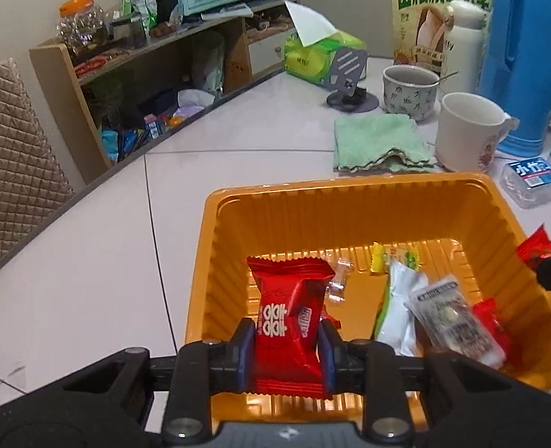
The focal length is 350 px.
**What's the straight distance from the red snack packet located at (288, 315) over to the green cloth located at (380, 143)?
A: 21 centimeters
B: 55 centimeters
C: 34 centimeters**
C

**Please report the distance between the lens and the orange tray located at (345, 197).
A: 18 centimeters
B: 10 centimeters
C: 6 centimeters
D: 31 centimeters**
D

**Could you estimate how far the green cloth located at (380, 143) is from the camera?
A: 85 centimeters
B: 42 centimeters
C: 21 centimeters
D: 10 centimeters**
B

**How far does the red snack packet located at (288, 315) lie from the point of view of this shot?
A: 8 centimeters
B: 14 centimeters
C: 4 centimeters**
B

**In this picture, how far from the camera is the patterned cup located at (411, 88)?
A: 10 centimeters
B: 21 centimeters
C: 44 centimeters
D: 95 centimeters**
C

